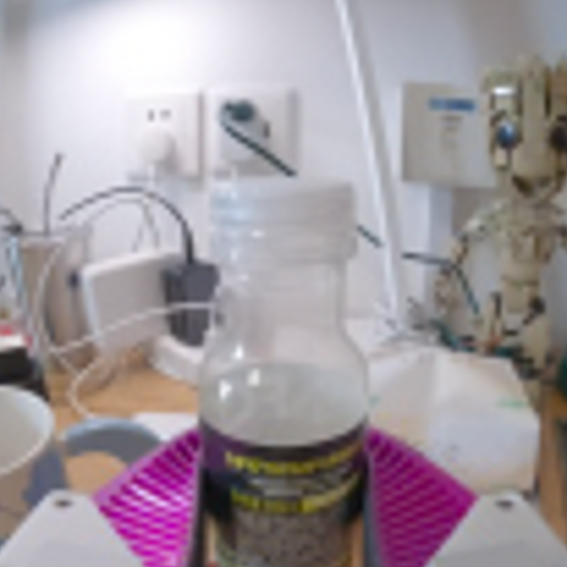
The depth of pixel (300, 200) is 9.5 centimetres.
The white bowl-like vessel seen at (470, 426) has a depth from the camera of 24.2 centimetres.
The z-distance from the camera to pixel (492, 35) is 37.5 centimetres.
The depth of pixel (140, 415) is 32.5 centimetres.
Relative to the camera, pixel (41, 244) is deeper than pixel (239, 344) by 25.2 centimetres.
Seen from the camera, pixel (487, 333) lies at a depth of 33.1 centimetres.
